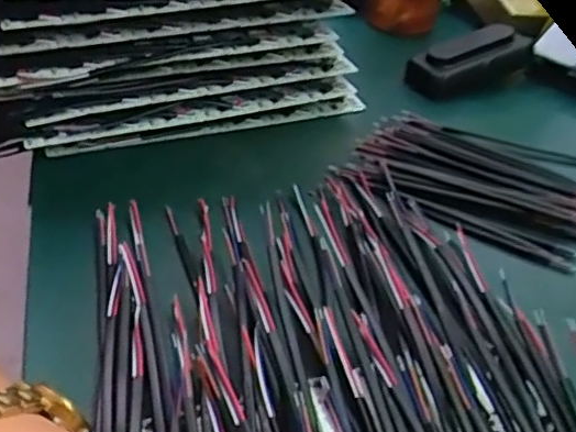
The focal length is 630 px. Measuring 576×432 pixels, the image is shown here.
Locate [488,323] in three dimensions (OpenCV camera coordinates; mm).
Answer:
(97, 52, 309)

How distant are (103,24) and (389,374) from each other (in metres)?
0.285

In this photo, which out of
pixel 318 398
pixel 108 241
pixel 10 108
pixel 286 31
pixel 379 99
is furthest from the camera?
pixel 379 99

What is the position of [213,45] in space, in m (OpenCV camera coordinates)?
(-0.052, -0.118, 0.438)

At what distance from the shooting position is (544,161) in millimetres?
436

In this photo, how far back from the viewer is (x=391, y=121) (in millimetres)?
473

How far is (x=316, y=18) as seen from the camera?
17.81 inches

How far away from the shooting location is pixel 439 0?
611mm

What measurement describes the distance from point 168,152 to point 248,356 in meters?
0.219

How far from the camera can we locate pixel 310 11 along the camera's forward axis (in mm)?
449

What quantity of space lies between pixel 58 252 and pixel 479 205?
0.823ft

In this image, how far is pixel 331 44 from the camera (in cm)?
46.2

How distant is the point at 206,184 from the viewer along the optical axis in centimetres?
43.3

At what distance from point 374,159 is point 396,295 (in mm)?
145

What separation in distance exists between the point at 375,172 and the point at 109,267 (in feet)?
0.601

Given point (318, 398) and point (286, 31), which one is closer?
point (318, 398)

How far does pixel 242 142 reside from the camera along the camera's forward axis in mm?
471

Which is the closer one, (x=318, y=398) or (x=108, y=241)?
(x=318, y=398)

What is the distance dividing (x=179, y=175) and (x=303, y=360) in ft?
0.656

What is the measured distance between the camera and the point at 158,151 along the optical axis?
452mm

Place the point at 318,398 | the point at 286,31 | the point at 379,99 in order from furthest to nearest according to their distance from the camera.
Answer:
the point at 379,99 → the point at 286,31 → the point at 318,398

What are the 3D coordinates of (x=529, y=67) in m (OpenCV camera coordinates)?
(0.200, -0.123, 0.528)
